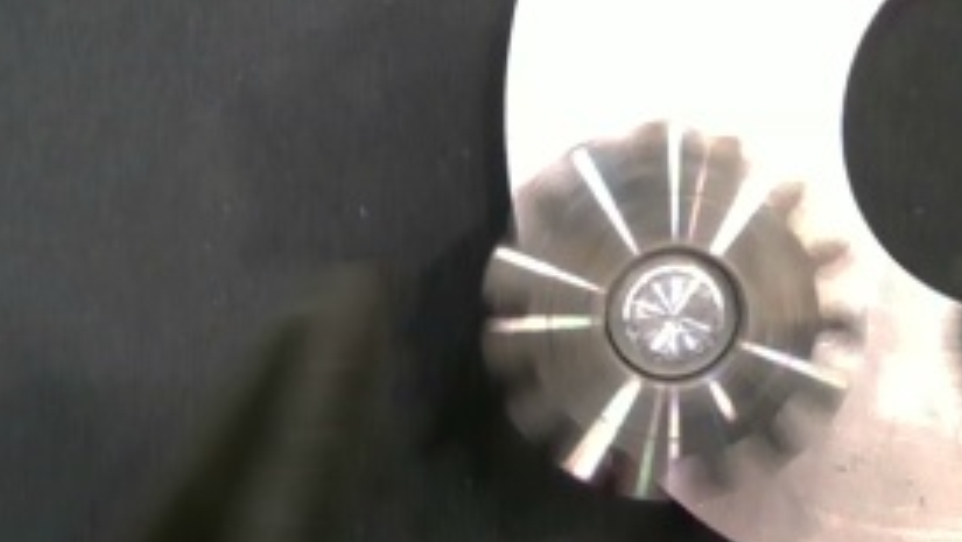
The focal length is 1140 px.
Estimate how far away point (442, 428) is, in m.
0.158
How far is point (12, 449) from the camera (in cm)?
15.9
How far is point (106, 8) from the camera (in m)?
0.146
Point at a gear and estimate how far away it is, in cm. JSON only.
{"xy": [669, 323], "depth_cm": 11.5}
